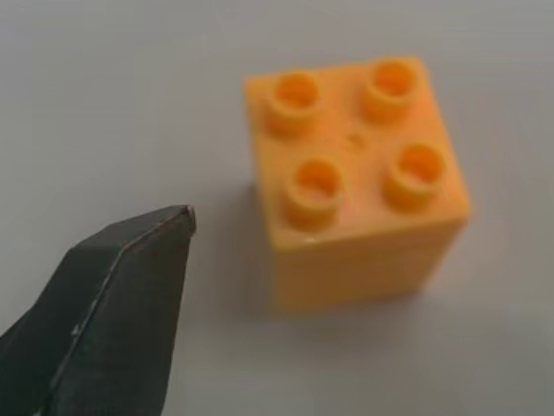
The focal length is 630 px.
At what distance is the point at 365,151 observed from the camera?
3.85 inches

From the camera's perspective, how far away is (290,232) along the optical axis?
9.3 centimetres

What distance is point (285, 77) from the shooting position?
102 millimetres

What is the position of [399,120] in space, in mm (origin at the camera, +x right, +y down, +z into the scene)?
(20, -14, 100)

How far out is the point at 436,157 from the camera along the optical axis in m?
0.095

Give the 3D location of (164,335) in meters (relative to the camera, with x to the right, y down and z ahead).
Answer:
(-0.015, 0.017, 0.086)

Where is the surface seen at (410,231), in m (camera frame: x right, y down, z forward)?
(0.020, 0.003, 0.094)

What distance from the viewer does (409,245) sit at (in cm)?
9.9

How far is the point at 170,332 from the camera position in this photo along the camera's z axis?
8.9 centimetres

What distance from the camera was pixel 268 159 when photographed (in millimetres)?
98

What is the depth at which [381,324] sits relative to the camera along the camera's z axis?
11.1cm

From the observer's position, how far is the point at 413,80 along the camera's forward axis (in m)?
0.100
